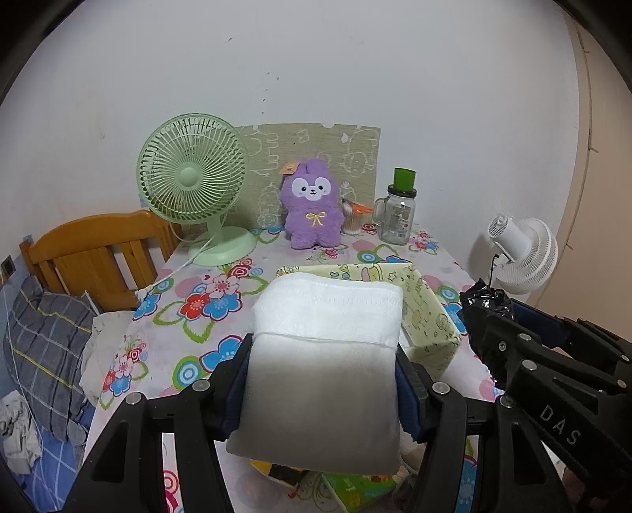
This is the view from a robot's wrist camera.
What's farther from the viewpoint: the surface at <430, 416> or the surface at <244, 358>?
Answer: surface at <244, 358>
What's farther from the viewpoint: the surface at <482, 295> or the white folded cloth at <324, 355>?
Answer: surface at <482, 295>
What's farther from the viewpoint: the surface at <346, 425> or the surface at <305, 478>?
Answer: surface at <305, 478>
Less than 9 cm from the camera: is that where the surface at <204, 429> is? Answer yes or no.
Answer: yes
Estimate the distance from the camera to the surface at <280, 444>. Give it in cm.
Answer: 7.3
